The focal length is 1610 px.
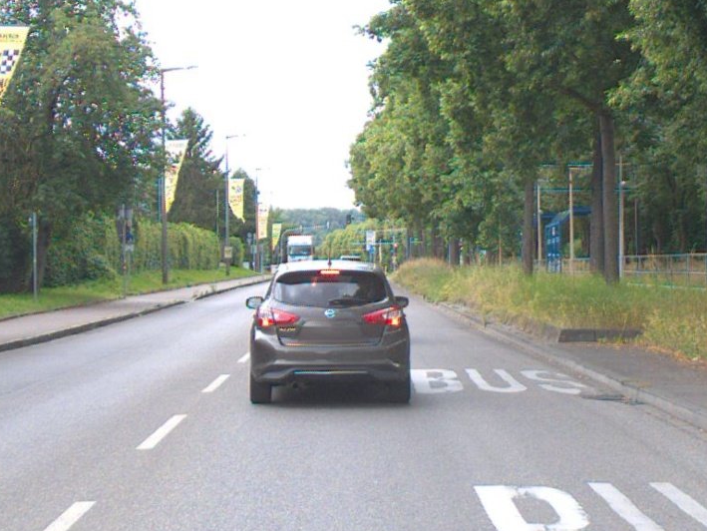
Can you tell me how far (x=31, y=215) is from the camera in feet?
180

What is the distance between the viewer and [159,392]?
63.2 feet

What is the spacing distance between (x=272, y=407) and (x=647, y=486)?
660 cm

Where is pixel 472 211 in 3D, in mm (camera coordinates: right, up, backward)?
(4863, 2122, -66051)

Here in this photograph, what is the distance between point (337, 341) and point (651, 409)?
3.38 m

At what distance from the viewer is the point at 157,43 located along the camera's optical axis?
182ft

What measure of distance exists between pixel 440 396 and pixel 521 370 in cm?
461

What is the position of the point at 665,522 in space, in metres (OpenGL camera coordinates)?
(1.85, -1.45, -9.54)

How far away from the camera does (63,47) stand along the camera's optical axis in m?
53.5

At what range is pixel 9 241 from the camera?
5615 centimetres

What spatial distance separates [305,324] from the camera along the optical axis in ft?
55.0

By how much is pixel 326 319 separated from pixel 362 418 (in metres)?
1.35

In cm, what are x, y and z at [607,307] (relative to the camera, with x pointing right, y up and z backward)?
(459, -74, -2912)

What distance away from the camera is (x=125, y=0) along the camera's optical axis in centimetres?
5691

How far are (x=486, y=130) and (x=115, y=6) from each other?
1528cm

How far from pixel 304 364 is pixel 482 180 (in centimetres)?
4186

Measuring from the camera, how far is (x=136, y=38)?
54910 millimetres

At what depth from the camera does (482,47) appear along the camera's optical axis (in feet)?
103
